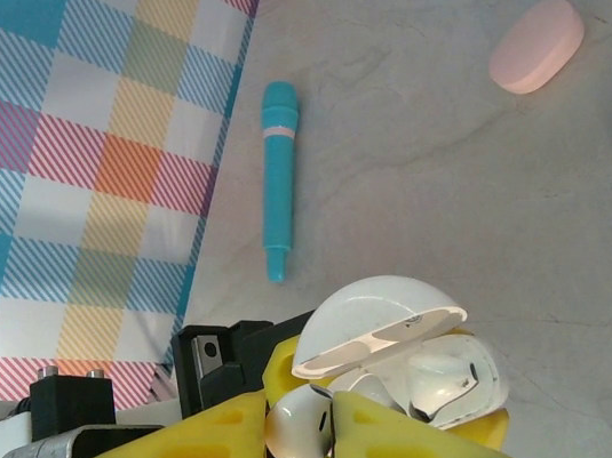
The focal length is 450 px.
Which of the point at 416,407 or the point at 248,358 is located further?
the point at 248,358

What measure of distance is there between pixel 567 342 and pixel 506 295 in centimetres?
4.8

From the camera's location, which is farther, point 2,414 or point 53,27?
point 53,27

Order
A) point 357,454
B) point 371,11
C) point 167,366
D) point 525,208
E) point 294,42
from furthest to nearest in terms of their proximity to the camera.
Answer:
point 167,366
point 294,42
point 371,11
point 525,208
point 357,454

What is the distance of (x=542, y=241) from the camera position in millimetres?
294

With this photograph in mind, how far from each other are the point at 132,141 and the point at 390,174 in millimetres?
444

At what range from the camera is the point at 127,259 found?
0.70 m

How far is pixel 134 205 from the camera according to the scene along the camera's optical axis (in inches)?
27.35

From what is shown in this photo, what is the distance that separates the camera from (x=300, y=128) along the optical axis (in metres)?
0.55

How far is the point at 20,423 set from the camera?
11.0 cm

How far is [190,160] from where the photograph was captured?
0.74 metres

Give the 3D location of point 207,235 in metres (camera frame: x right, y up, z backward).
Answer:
(-0.152, -0.011, -0.691)

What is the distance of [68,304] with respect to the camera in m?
0.65

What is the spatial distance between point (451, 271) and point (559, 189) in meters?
0.09

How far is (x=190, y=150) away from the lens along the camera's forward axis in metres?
0.74

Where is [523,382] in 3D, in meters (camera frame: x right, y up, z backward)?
(0.137, -0.097, -0.283)

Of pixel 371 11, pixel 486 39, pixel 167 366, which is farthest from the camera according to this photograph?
pixel 167 366

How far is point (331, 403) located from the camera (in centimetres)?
8.3

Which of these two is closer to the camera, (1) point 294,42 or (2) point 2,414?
(2) point 2,414

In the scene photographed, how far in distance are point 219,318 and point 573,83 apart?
0.48 m

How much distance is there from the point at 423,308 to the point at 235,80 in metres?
0.74

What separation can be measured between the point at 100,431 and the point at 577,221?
284mm

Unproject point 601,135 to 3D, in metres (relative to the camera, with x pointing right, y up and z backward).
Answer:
(0.180, 0.057, -0.280)
